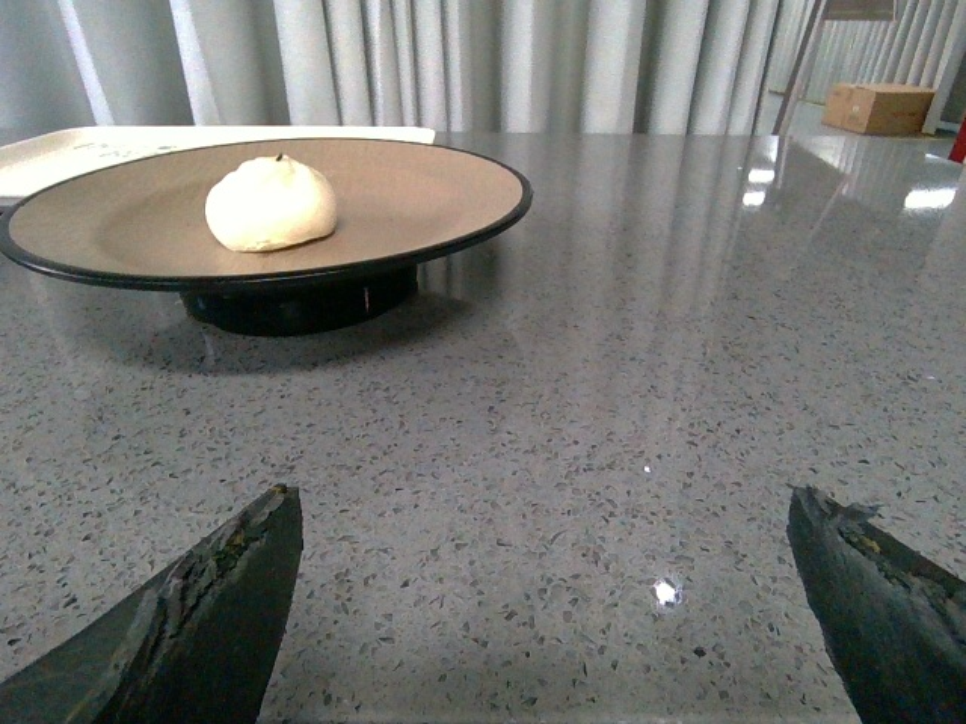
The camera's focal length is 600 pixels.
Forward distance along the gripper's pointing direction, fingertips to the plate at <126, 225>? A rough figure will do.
207 mm.
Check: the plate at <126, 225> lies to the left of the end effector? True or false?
True.
